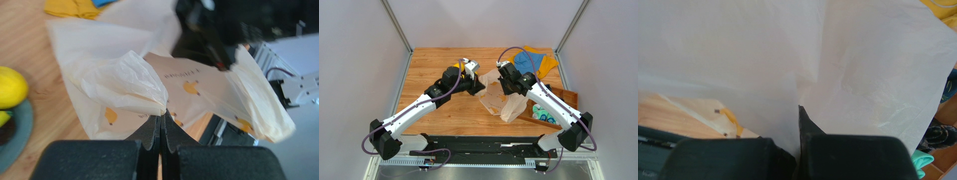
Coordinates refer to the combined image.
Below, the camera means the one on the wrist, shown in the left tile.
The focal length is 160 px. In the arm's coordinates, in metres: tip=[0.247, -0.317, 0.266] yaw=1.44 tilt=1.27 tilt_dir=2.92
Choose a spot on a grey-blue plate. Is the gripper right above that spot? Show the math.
Grey-blue plate: at (20, 131)
Going straight down, the gripper lands at: (128, 137)
Offset right in the picture ≈ -0.204 m
Offset up in the picture ≈ -0.001 m
Picture right, in the arm's axes = (cos(yaw), sin(yaw)) = (cos(1.44), sin(1.44)) = (0.130, 0.991)
Picture up, in the arm's axes = (-sin(yaw), cos(yaw)) = (-0.991, 0.130)
Move = offset right × picture right + offset up × picture up = -0.204 × (0.130, 0.991) + (-0.001) × (-0.991, 0.130) = (-0.026, -0.202) m
Target = tip + move = (0.247, -0.317) + (-0.026, -0.202) = (0.221, -0.519) m
Length of the move = √((-0.026)² + (-0.202)²) = 0.204 m
Lined up (within 0.02 m)? 0.204 ≥ 0.02, so no
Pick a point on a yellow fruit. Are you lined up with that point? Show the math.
Yellow fruit: at (11, 88)
Going straight down, the gripper lands at: (128, 137)
Offset right in the picture ≈ -0.212 m
Offset up in the picture ≈ 0.064 m
Picture right, in the arm's axes = (cos(yaw), sin(yaw)) = (cos(1.44), sin(1.44)) = (0.130, 0.991)
Picture up, in the arm's axes = (-sin(yaw), cos(yaw)) = (-0.991, 0.130)
Move = offset right × picture right + offset up × picture up = -0.212 × (0.130, 0.991) + 0.064 × (-0.991, 0.130) = (-0.091, -0.202) m
Target = tip + move = (0.247, -0.317) + (-0.091, -0.202) = (0.156, -0.519) m
Length of the move = √((-0.091)² + (-0.202)²) = 0.222 m
Lined up (within 0.02 m)? 0.222 ≥ 0.02, so no
